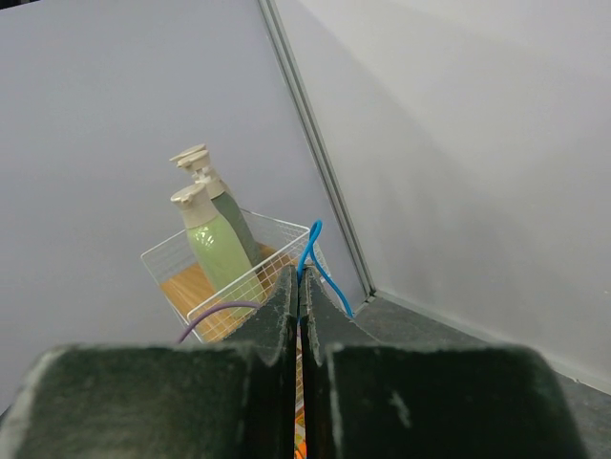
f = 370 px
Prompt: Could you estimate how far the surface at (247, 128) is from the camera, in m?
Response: It's roughly 0.872 metres from the lens.

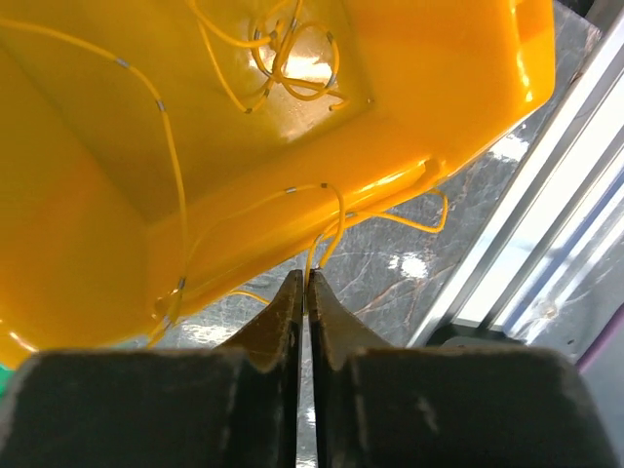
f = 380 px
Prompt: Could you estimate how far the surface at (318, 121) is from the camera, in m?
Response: It's roughly 0.141 metres from the lens.

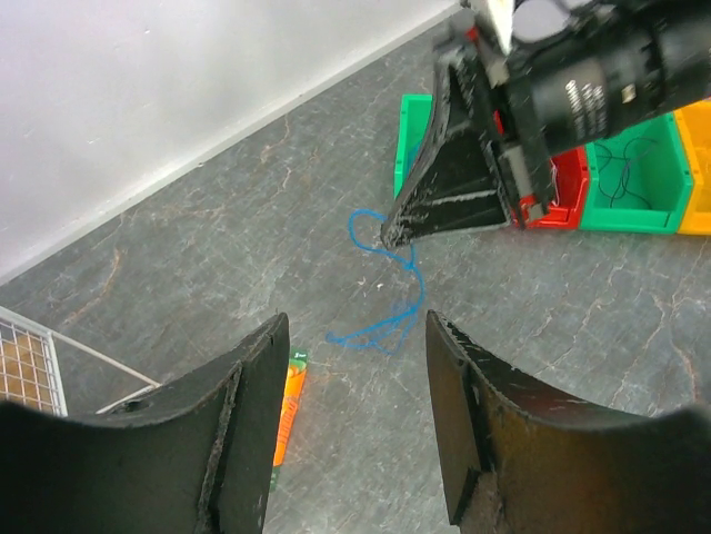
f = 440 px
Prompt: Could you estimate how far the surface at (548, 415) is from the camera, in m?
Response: It's roughly 0.066 metres from the lens.

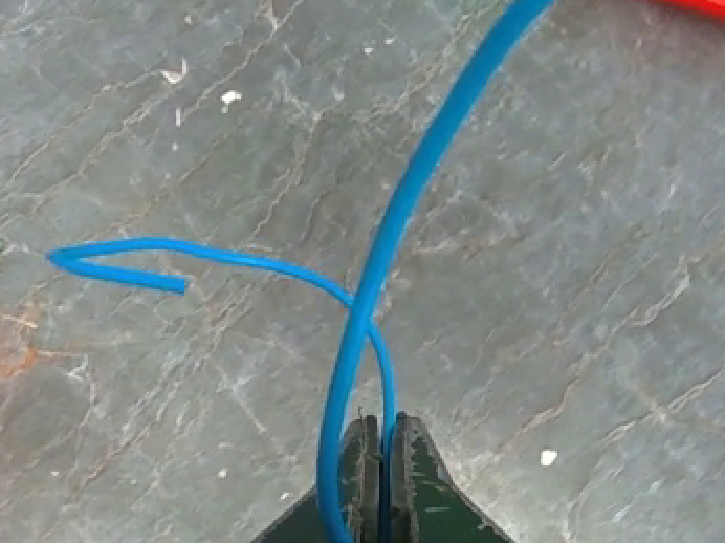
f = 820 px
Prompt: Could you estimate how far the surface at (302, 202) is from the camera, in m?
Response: It's roughly 0.350 metres from the lens.

